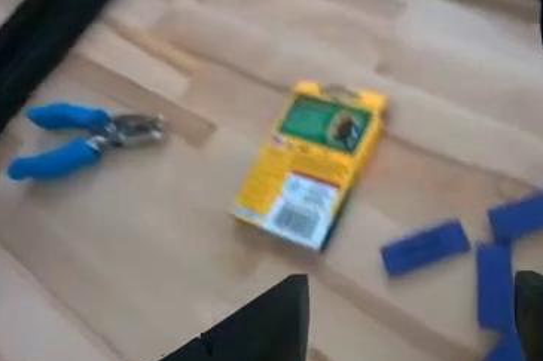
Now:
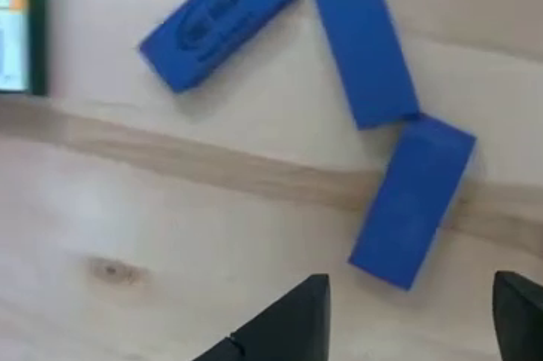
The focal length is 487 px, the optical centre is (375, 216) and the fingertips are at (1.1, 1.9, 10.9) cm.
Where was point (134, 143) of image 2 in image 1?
[358, 294]
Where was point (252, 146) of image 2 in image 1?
[418, 316]
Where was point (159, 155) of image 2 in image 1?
[368, 304]
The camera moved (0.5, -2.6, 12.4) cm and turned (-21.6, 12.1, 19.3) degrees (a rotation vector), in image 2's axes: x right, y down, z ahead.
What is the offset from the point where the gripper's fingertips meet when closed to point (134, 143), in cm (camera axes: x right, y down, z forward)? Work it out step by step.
Match in image 1: (358, 294)
Lens distortion: small
Corrected for the turn = (358, 294) rotated by (21.6, -12.1, -19.3) degrees = (249, 130)
Shift in x = 249 - 134 = 115 px
Pixels from centre = 249 - 375 = -126 px
Depth = (focal length * move right - pixels from centre * move ahead) / shift = (487 * 0.5 - (-126) * 12.4) / 115 = (243.5 - (-1562.4)) / 115 = 1805.9 / 115 = 15.7 cm
Right of the camera = (x - centre x) * depth / focal length = (134 - 375) * 15.7 / 487 = -7.8 cm
Down from the camera = (y - centre y) * depth / focal length = (143 - 216) * 15.7 / 487 = -2.4 cm
From the fingertips = (right, down, depth) - fingertips = (-7.8, -2.4, 15.7) - (1.1, 1.9, 10.9) = (-8.9, -4.3, 4.8) cm
Would the fingertips close on that exact spot? no
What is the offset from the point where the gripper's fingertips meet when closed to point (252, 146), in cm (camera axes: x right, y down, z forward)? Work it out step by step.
Match in image 1: (418, 316)
Lens distortion: small
Corrected for the turn = (418, 316) rotated by (21.6, -12.1, -19.3) degrees = (315, 131)
Shift in x = 315 - 252 = 63 px
Pixels from centre = 315 - 375 = -60 px
Depth = (focal length * move right - pixels from centre * move ahead) / shift = (487 * 0.5 - (-60) * 12.4) / 63 = (243.5 - (-744)) / 63 = 987.5 / 63 = 15.7 cm
Right of the camera = (x - centre x) * depth / focal length = (252 - 375) * 15.7 / 487 = -4.0 cm
Down from the camera = (y - centre y) * depth / focal length = (146 - 216) * 15.7 / 487 = -2.3 cm
From the fingertips = (right, down, depth) - fingertips = (-4.0, -2.3, 15.7) - (1.1, 1.9, 10.9) = (-5.1, -4.2, 4.8) cm
Would the fingertips close on that exact spot? no
